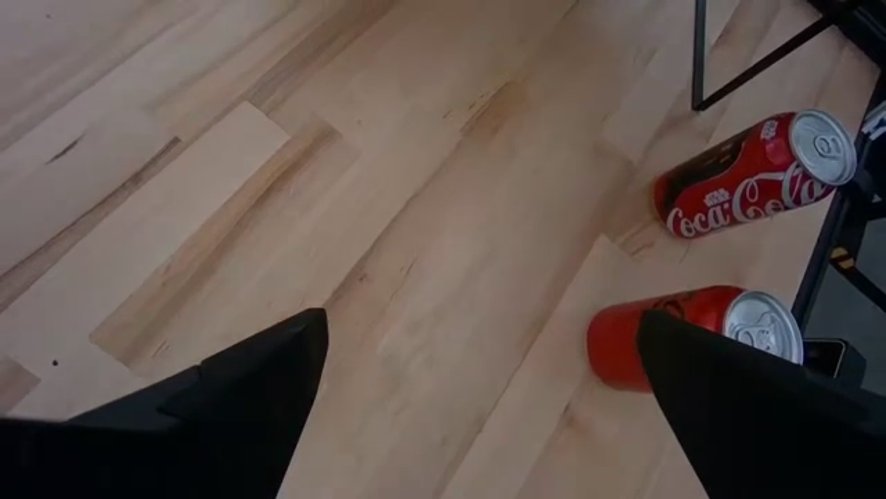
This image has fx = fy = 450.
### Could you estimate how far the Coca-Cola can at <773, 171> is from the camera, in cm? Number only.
29.0

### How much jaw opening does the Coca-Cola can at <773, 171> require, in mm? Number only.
62

